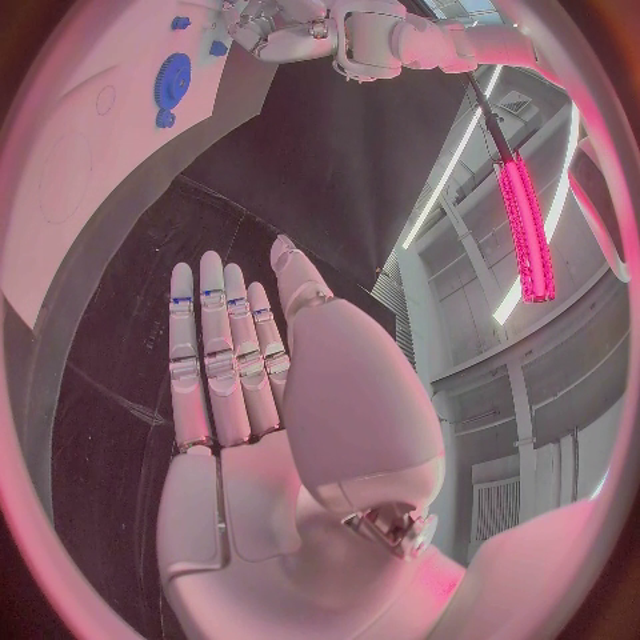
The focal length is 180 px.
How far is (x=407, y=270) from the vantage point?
212.7cm

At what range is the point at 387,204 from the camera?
1.046 meters

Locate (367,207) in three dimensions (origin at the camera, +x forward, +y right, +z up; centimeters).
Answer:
(101.8, 33.1, 56.3)

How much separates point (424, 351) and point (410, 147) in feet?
5.032

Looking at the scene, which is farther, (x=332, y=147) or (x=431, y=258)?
(x=431, y=258)

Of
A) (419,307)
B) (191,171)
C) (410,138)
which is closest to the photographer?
(191,171)

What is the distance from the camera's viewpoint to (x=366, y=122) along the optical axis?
0.745 meters

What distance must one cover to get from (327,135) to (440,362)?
219.7cm

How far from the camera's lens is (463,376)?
146.1cm

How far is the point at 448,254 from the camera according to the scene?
239.5 centimetres

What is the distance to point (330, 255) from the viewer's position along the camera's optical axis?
110.0 centimetres

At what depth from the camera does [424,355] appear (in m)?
1.669

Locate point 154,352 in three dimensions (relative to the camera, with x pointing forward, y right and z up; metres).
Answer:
(0.517, -0.605, -0.100)

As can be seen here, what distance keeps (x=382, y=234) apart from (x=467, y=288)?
218.3 centimetres

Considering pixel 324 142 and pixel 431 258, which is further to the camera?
pixel 431 258

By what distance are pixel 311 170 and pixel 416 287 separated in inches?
73.74

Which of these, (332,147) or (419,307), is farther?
(419,307)

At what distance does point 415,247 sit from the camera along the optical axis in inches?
108.72

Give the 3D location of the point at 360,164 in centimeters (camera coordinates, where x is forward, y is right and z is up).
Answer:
(87.4, 26.6, 71.5)

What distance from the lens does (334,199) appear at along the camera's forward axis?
0.938m

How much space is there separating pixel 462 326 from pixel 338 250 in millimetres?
2302

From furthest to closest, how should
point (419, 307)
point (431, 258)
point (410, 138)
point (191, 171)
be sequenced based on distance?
point (431, 258) → point (419, 307) → point (410, 138) → point (191, 171)

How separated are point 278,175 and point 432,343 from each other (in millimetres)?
2089
